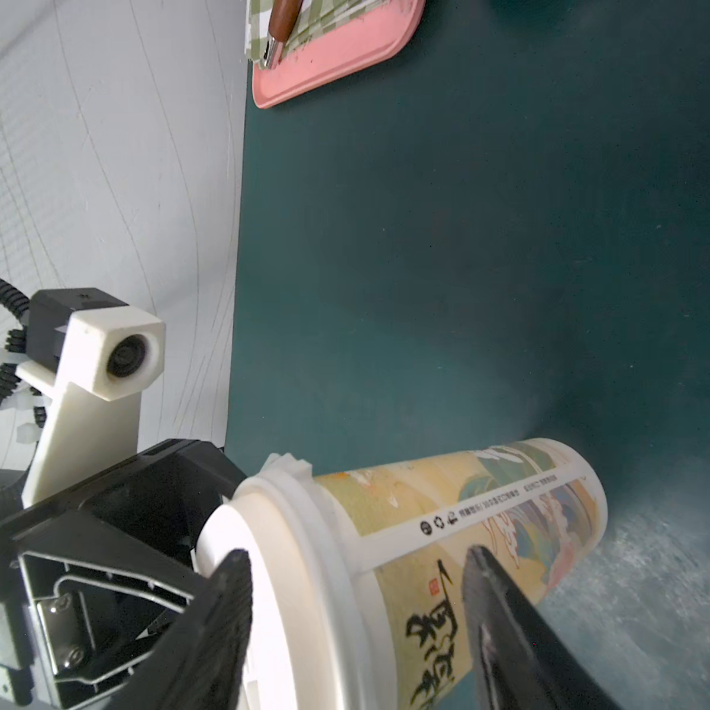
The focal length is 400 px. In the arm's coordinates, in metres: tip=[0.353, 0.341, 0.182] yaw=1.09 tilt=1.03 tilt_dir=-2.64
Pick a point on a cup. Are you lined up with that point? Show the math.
Cup: at (358, 541)
Spot straight below the gripper: (632, 470)
Error right in the picture ≈ -0.017 m
Error up in the picture ≈ -0.001 m
Picture right, in the arm's axes = (cos(yaw), sin(yaw)) = (cos(1.09), sin(1.09)) = (0.462, 0.887)
Picture up, in the arm's axes = (-sin(yaw), cos(yaw)) = (-0.887, 0.462)
Move = error right * picture right + error up * picture up = -0.017 * (0.462, 0.887) + (-0.001) * (-0.887, 0.462) = (-0.007, -0.016) m
New position = tip + move = (0.353, 0.341) + (-0.007, -0.016) = (0.346, 0.325) m
Length of the move = sqrt((-0.007)^2 + (-0.016)^2) = 0.017 m
Lined up (within 0.02 m)? 0.017 < 0.02, so yes
